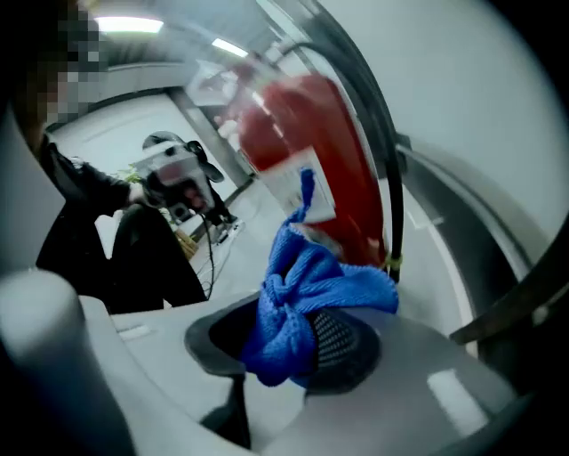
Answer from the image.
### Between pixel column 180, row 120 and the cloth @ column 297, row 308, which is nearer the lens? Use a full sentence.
Checking the cloth @ column 297, row 308 against pixel column 180, row 120, the one with less depth is the cloth @ column 297, row 308.

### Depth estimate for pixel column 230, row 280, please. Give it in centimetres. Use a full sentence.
From the viewpoint of this photo, pixel column 230, row 280 is 68.8 cm away.

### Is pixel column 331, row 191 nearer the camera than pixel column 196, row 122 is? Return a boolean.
True

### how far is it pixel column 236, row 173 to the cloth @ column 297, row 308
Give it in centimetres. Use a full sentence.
Going straight from pixel column 236, row 173 to the cloth @ column 297, row 308 covers 370.9 cm.

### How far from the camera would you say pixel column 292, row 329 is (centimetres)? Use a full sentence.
Looking through the camera, pixel column 292, row 329 is about 6.7 cm away.

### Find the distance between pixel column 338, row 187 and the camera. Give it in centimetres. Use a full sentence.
Measured from the camera, pixel column 338, row 187 is 11.5 cm away.

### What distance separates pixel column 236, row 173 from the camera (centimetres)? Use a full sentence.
From where the picture was taken, pixel column 236, row 173 is about 323.5 cm away.

